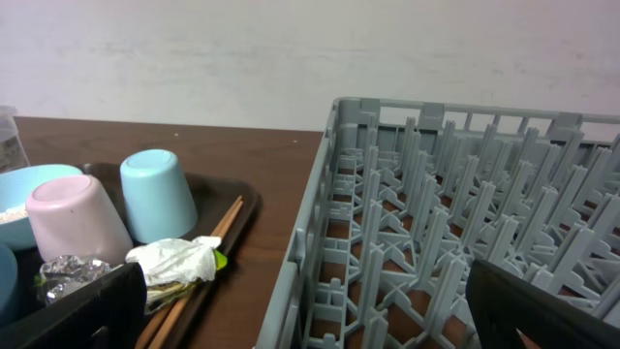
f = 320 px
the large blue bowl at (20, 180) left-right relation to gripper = Left.
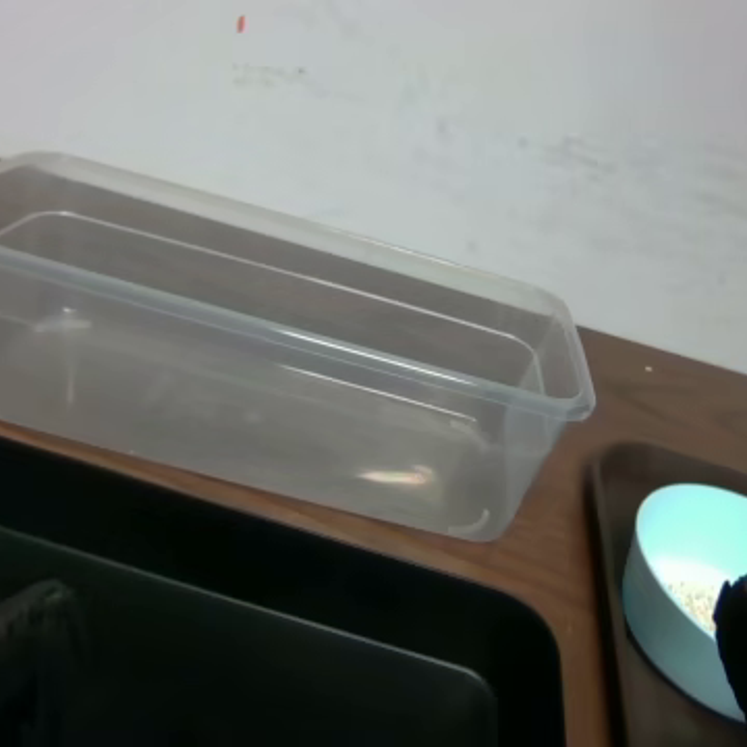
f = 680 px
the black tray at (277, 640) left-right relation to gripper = Left.
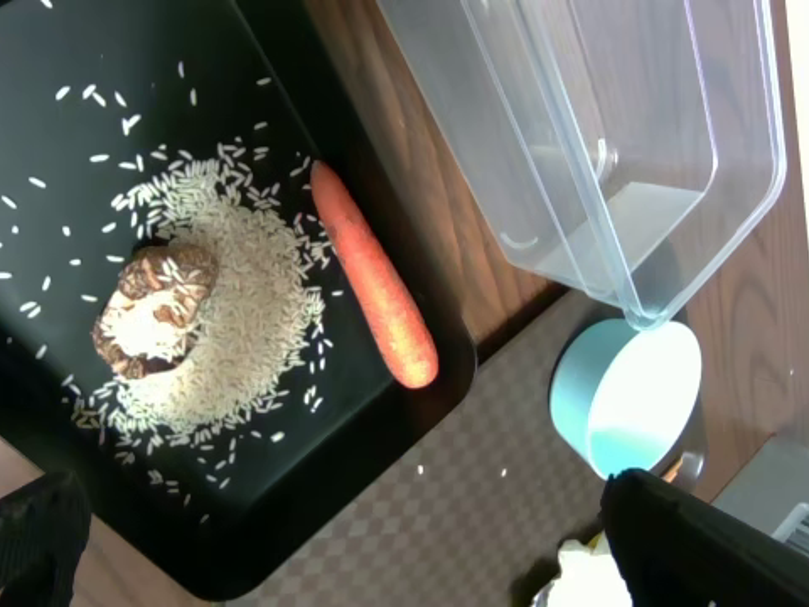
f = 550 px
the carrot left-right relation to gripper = Right.
